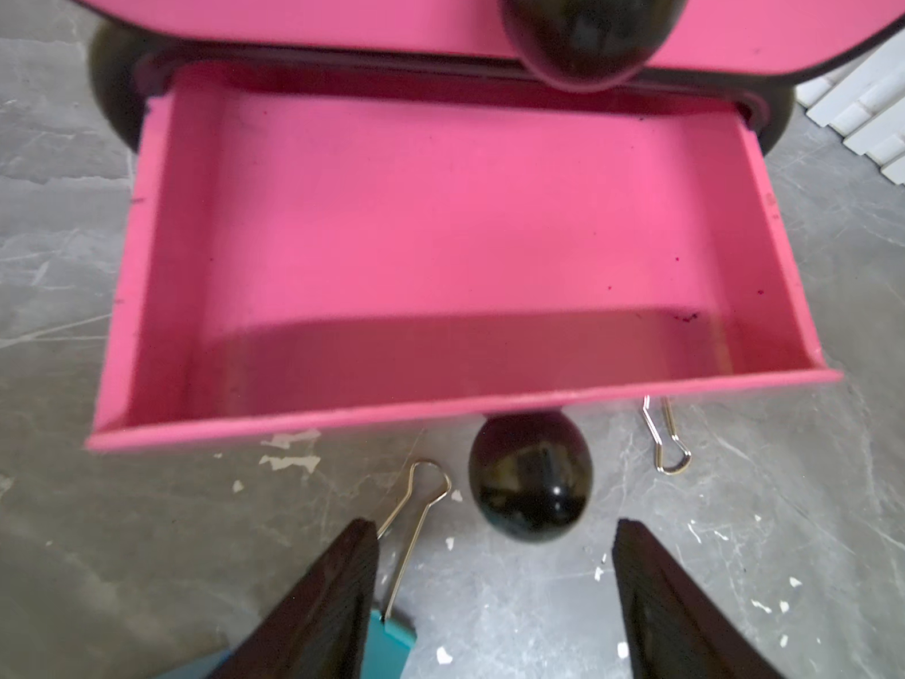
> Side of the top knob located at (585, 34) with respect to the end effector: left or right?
Right
